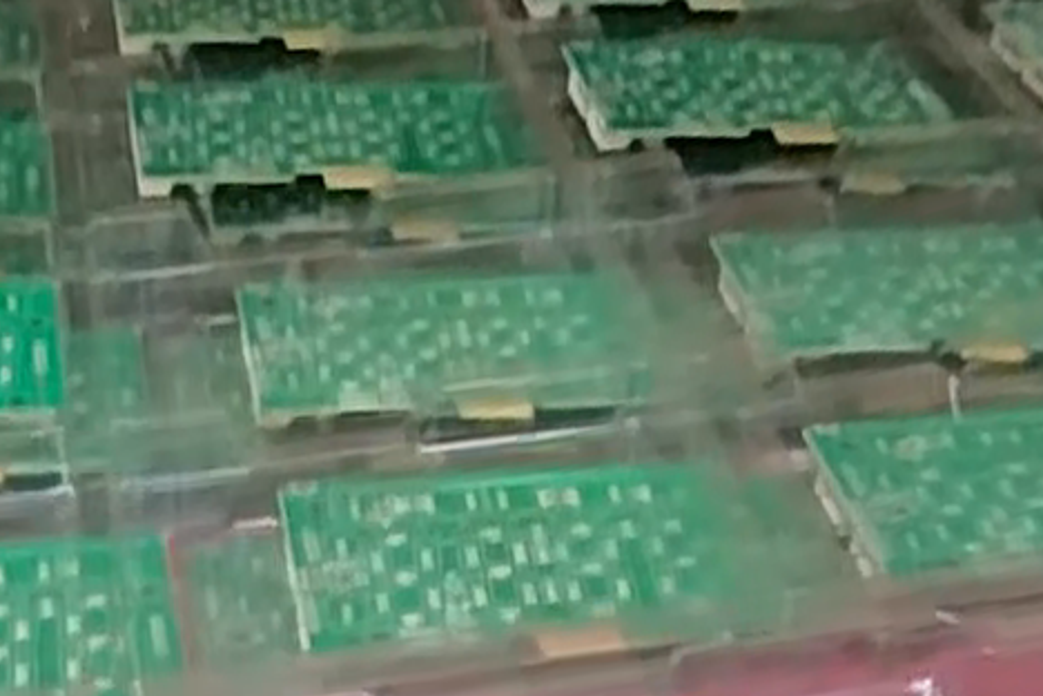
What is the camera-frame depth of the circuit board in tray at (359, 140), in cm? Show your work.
Edges: (132, 138), (521, 117)
Actual span parallel to the image plane ~ 9.9 cm
Apparent span = sqrt((521 - 132)**2 + (138 - 117)**2) = 390 px
Focal length ~ 1600 px
Distance = focal length * actual span / apparent span = 1600 * 9.9 / 390 = 40.6 cm
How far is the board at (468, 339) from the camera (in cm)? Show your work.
Edges: (244, 354), (645, 333)
Actual span parallel to the image plane ~ 9.2 cm
Apparent span = sqrt((645 - 244)**2 + (354 - 333)**2) = 402 px
Distance = focal length * actual span / apparent span = 1600 * 9.2 / 402 = 36.6 cm
